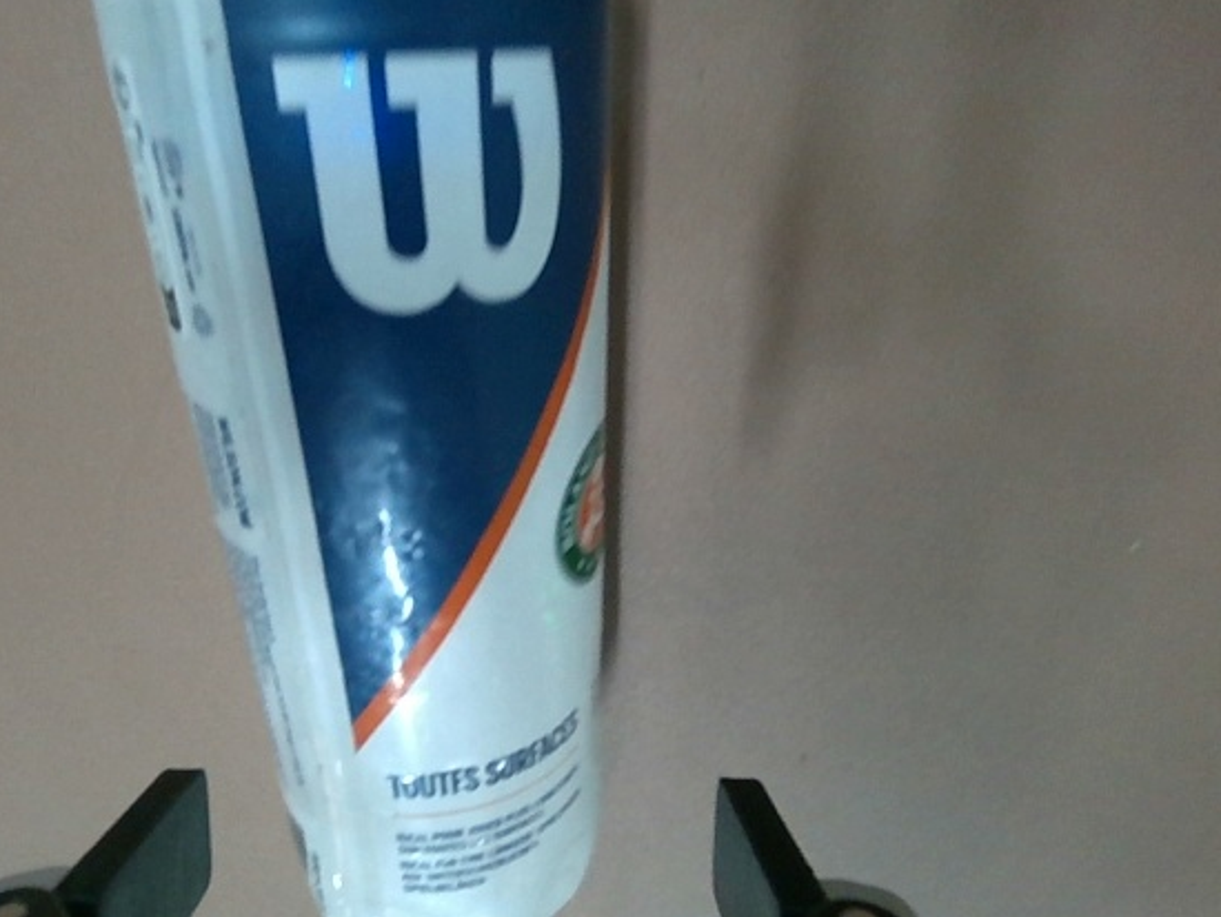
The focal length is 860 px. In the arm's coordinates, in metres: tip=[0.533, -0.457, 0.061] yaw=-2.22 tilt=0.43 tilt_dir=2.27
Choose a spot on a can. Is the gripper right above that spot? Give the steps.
Can: pixel (365, 138)
Where the gripper would land: (463, 827)
Error right in the image: about -0.004 m
Error up in the image: about 0.123 m
Image right, in the arm's axes = (cos(yaw), sin(yaw)) = (cos(-2.22), sin(-2.22)) = (-0.605, -0.797)
Image up, in the arm's axes = (-sin(yaw), cos(yaw)) = (0.797, -0.605)
Move = error right * image right + error up * image up = -0.004 * (-0.605, -0.797) + 0.123 * (0.797, -0.605) = (0.100, -0.071) m
Goal = tip + move = (0.533, -0.457) + (0.100, -0.071) = (0.633, -0.528) m
Length of the move = sqrt(0.100^2 + (-0.071)^2) = 0.123 m
Lined up (within 0.02 m)? 0.123 >= 0.02, so no
